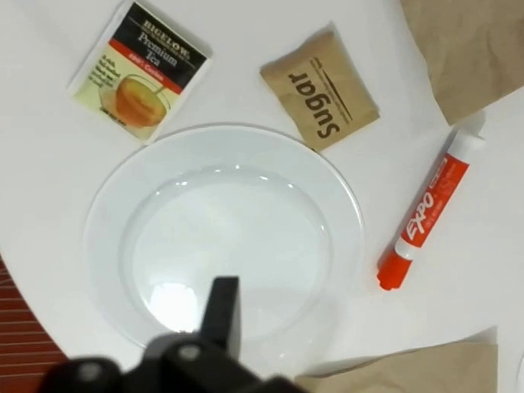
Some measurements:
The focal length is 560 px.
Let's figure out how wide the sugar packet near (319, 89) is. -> Around 0.047 metres.
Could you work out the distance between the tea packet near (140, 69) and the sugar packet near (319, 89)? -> Around 0.102 metres.
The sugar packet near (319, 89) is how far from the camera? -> Around 0.329 metres.
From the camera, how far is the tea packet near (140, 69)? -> Around 0.309 metres.
